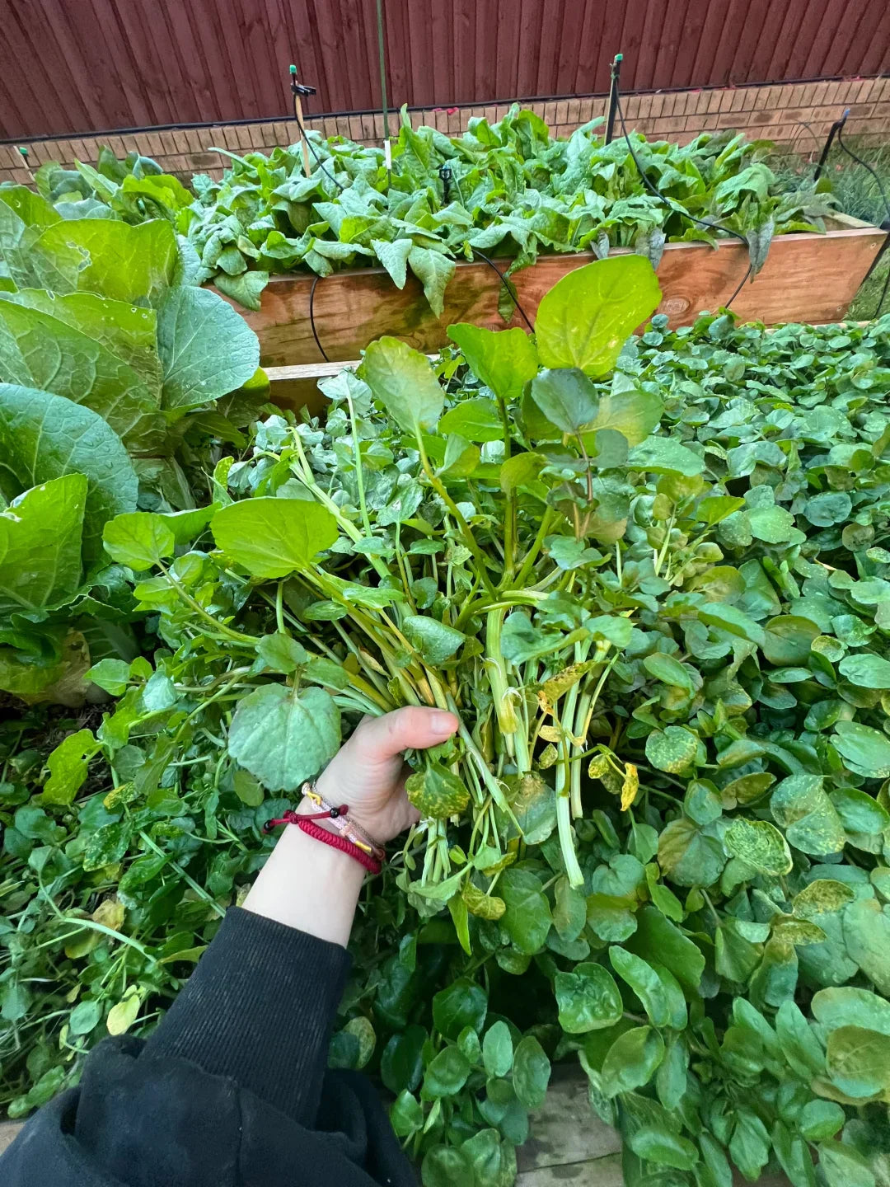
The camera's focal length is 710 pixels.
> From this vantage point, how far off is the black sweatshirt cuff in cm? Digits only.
32.0
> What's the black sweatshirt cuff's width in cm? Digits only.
7.7
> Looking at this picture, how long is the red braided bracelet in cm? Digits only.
6.2
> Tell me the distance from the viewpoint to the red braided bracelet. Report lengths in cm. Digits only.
35.4
